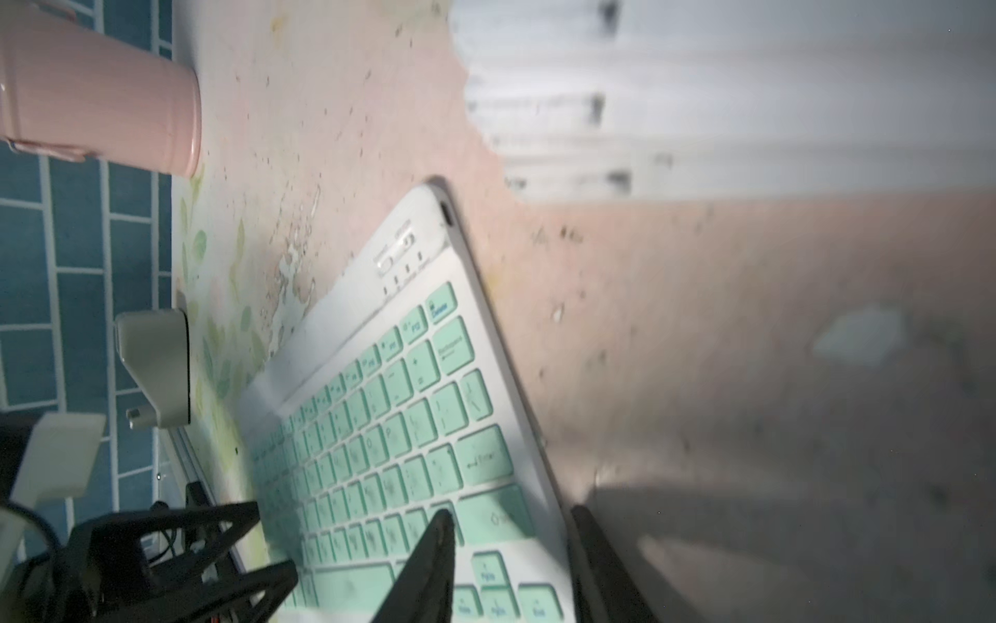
Query: Which way should you move, and how far in each direction, so you point directly at the green keypad at <413, 323>?
A. right 34 mm; up 30 mm
B. right 34 mm; down 30 mm
C. left 34 mm; down 30 mm
D. left 34 mm; up 30 mm
Result: D. left 34 mm; up 30 mm
Query: Is the white keyboard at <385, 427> left or right of the robot hand?
A. left
B. right
Result: A. left
Query: What is the distance between the camera and the white keyboard?
A. 144 mm
B. 230 mm
C. 586 mm
D. 367 mm
Result: A. 144 mm
Query: Robot self-check: advance 21 mm in gripper direction; still short of the green keypad at <413, 323>?
A. Yes
B. No
Result: A. Yes
